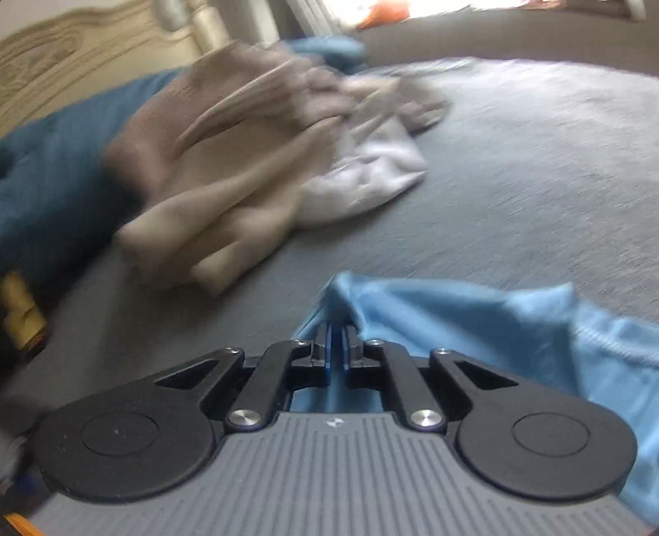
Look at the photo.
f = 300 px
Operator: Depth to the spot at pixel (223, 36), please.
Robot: I'd say 1084 millimetres.
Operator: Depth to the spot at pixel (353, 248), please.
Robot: I'd say 244 millimetres.
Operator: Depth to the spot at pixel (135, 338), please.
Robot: I'd say 265 millimetres.
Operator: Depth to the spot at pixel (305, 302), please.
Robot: I'd say 219 millimetres.
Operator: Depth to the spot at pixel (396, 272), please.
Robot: I'd say 208 millimetres.
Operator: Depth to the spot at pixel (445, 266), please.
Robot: I'd say 195 millimetres.
